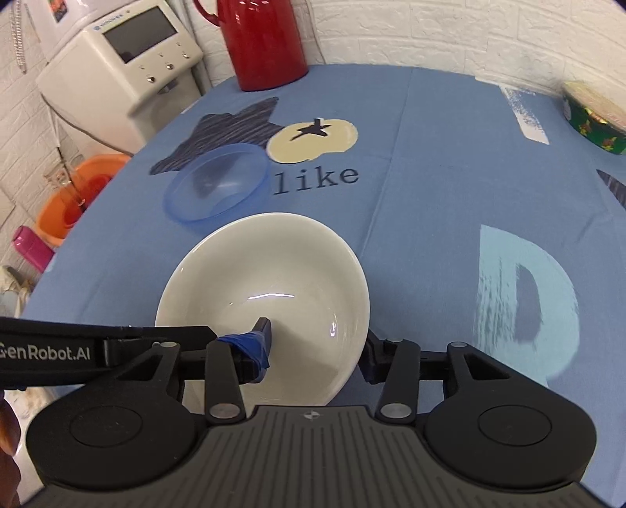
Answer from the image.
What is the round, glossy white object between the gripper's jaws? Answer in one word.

Bowl

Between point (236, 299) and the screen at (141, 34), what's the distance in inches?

24.0 inches

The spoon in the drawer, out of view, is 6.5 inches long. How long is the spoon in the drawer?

The spoon in the drawer is 6.5 inches long.

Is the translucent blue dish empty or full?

It's empty.

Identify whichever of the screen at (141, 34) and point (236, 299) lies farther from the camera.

The screen at (141, 34)

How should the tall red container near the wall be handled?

Keep it upright and hold it firmly by its handle so that it doesn't tip over.

